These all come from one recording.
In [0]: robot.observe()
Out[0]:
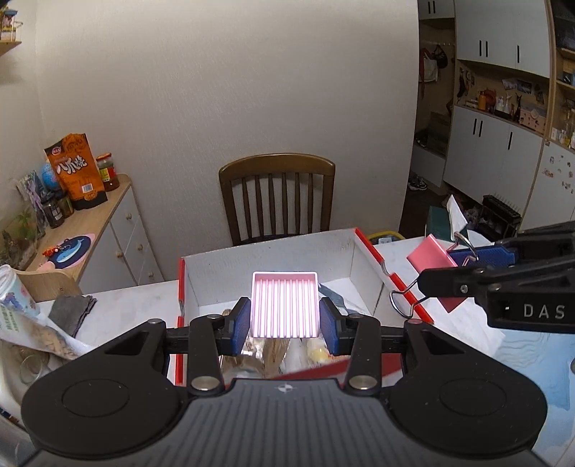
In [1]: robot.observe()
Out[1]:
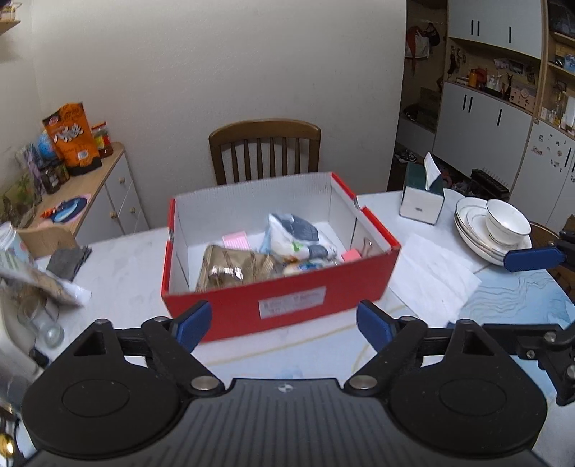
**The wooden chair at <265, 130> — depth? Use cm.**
102.6 cm

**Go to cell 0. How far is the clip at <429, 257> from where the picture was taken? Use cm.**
15.9 cm

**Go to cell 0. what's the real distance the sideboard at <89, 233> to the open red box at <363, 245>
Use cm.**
67.2 cm

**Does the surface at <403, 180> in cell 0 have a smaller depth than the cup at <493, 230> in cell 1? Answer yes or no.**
no

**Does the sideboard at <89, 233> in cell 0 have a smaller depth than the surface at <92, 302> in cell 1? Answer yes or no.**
no

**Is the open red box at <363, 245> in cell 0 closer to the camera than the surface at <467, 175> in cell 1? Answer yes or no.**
yes

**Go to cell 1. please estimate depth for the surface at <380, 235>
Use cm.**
33.7 cm

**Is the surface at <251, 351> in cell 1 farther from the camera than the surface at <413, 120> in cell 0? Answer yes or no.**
no

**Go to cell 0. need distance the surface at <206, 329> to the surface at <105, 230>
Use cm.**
73.2 cm

